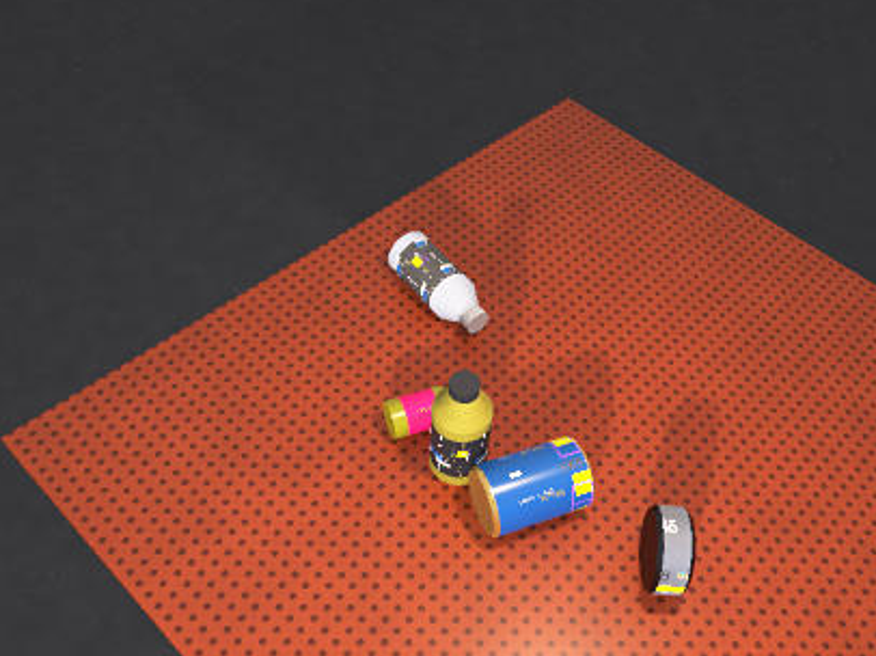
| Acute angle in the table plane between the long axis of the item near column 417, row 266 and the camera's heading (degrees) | 38 deg |
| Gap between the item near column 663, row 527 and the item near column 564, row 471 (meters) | 0.05m |
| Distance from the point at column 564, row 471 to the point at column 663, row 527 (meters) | 0.11m |
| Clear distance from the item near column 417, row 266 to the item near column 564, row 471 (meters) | 0.18m |
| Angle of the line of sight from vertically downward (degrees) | 41 deg |
